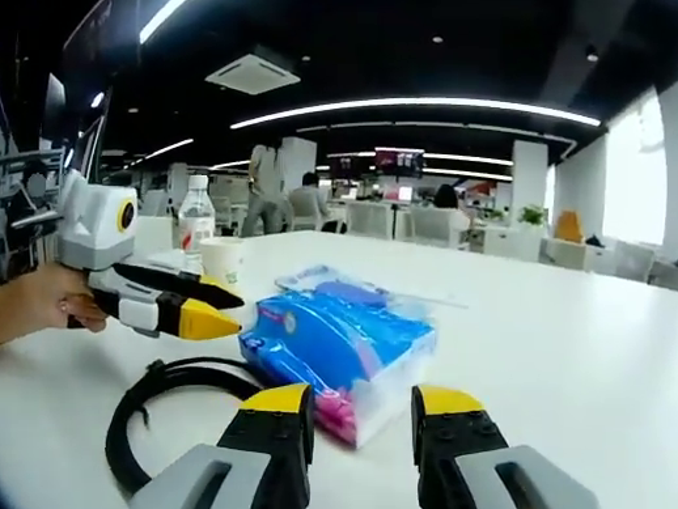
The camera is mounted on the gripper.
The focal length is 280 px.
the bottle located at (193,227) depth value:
37.1cm
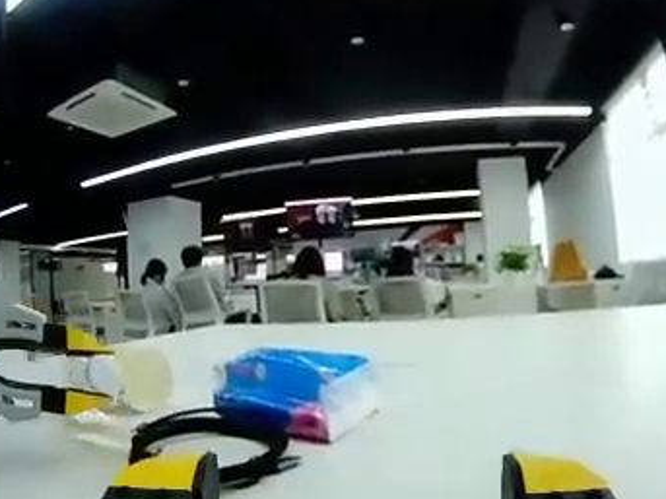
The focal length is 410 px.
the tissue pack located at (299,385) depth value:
35.7cm
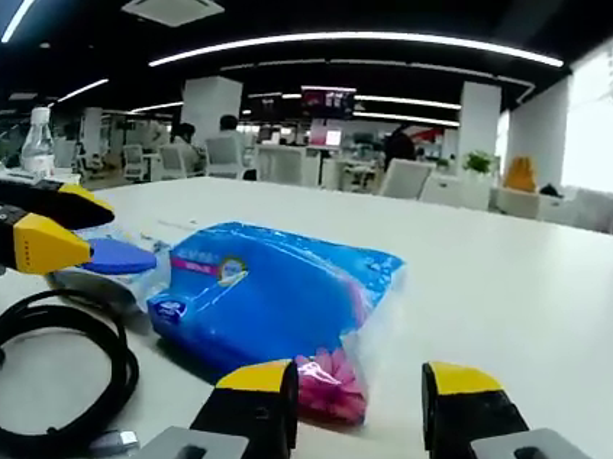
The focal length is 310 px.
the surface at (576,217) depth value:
158.5cm
